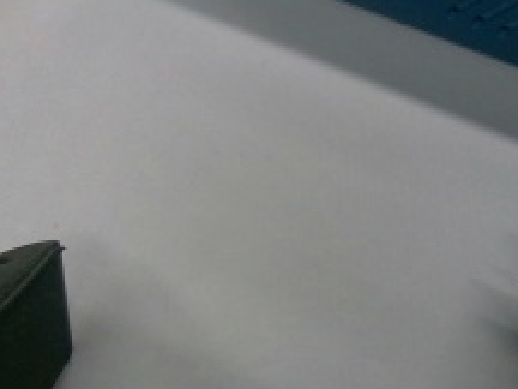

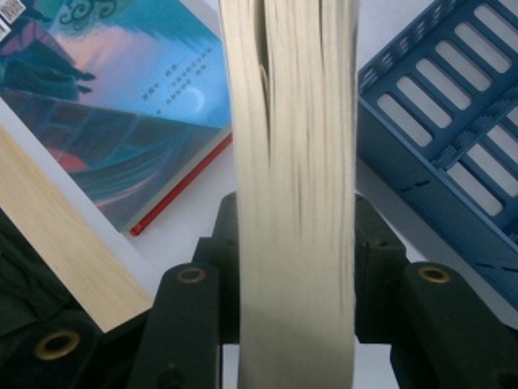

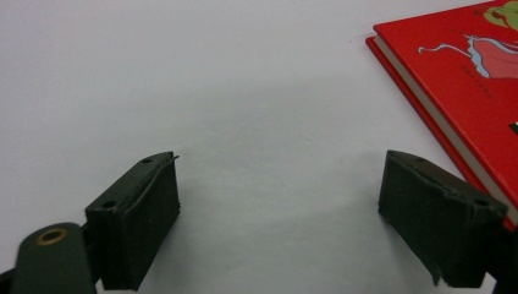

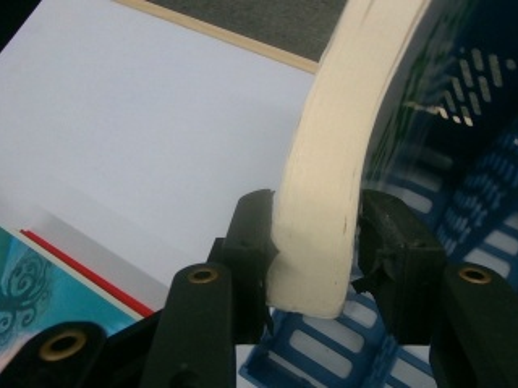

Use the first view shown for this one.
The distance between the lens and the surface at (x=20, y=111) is thirteen centimetres.
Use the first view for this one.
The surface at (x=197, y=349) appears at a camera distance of ten centimetres.
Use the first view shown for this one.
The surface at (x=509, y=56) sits thirteen centimetres from the camera.
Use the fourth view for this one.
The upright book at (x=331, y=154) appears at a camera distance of eight centimetres.
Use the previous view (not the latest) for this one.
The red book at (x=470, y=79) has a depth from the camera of twelve centimetres.
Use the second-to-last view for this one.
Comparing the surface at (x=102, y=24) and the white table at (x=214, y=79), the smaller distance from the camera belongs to the white table at (x=214, y=79).
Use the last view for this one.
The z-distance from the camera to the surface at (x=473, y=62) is twenty-three centimetres.
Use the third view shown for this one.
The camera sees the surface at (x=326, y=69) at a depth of fourteen centimetres.
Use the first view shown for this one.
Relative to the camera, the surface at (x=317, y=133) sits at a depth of twelve centimetres.
